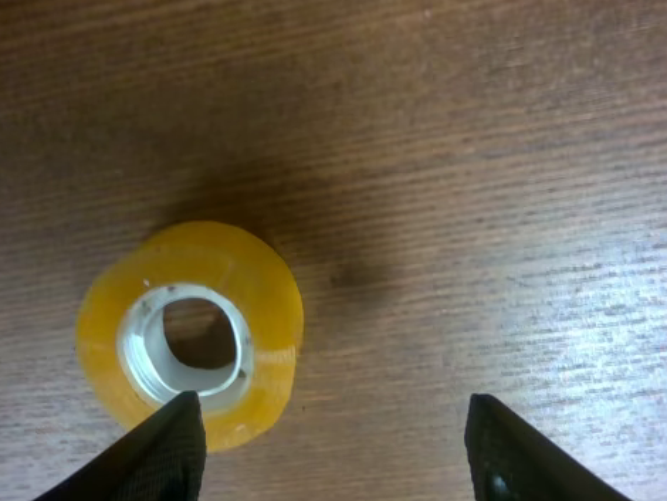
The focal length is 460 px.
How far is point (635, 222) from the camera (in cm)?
11.3
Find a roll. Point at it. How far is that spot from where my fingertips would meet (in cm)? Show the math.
Where the fingertips would meet: pixel (336, 414), depth ≈ 9.5 cm
Roll: pixel (205, 260), depth ≈ 10.5 cm
Forward = object depth - fingertip depth = 10.5 - 9.5 = 1.0 cm
Right of the fingertips ≈ -3.0 cm
Down from the fingertips ≈ -3.1 cm
Straight-line distance = √(forward² + right² + down²) = √(1.0² + (-3.0)² + (-3.1)²) = 4.4 cm
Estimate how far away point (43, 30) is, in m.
0.106
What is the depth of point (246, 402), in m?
0.113
